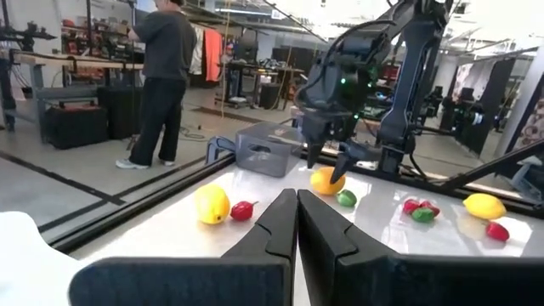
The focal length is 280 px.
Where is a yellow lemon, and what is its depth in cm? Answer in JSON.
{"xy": [210, 195], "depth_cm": 40.3}
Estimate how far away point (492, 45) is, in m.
3.898
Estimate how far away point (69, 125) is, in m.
2.677
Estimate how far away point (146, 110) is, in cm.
241.6
